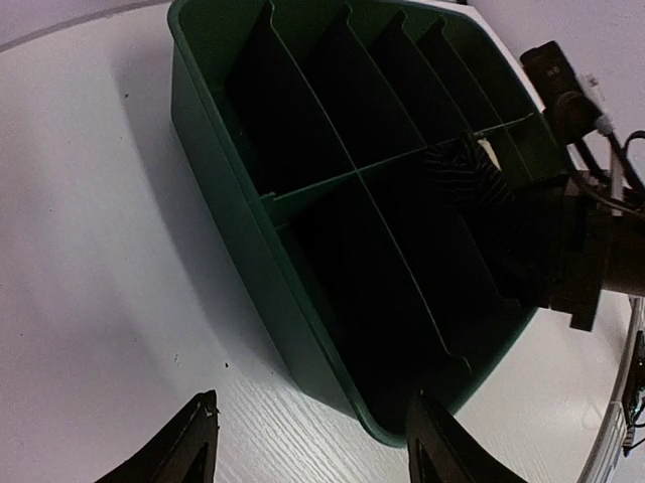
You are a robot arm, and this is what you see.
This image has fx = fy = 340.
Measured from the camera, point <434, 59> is 26.5 centimetres away.
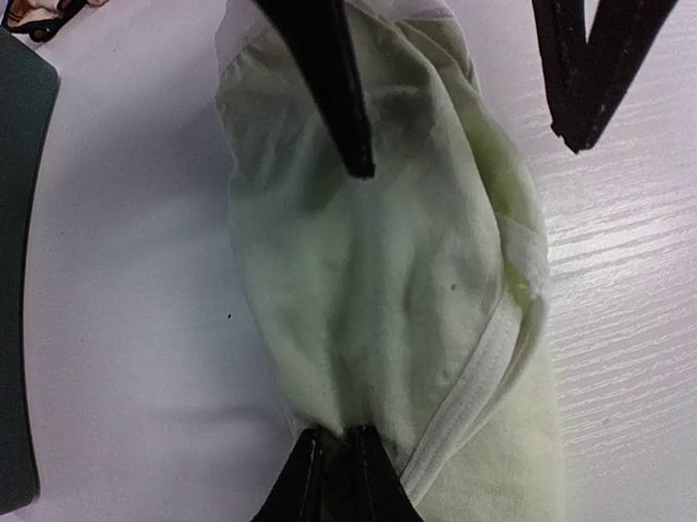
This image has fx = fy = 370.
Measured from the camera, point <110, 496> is 12.0 centimetres away.
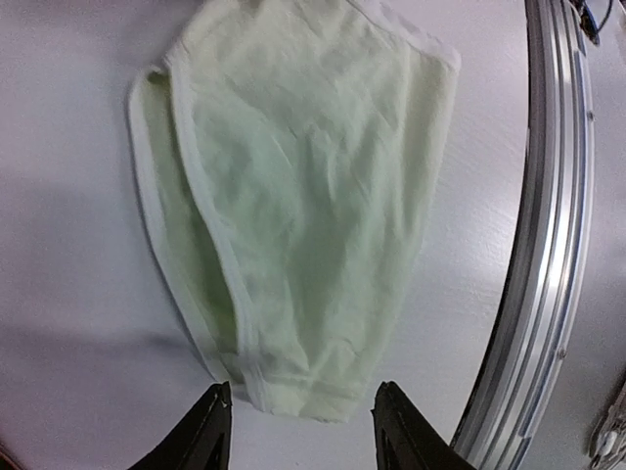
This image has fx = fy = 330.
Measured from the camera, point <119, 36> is 12.6 centimetres away.
